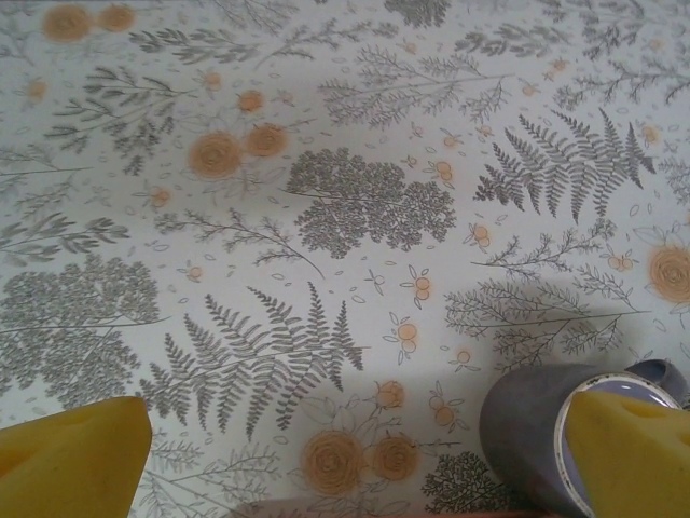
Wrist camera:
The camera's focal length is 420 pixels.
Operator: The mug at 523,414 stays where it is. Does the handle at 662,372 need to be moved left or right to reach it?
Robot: Left
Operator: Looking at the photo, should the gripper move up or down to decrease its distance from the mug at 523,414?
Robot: Down
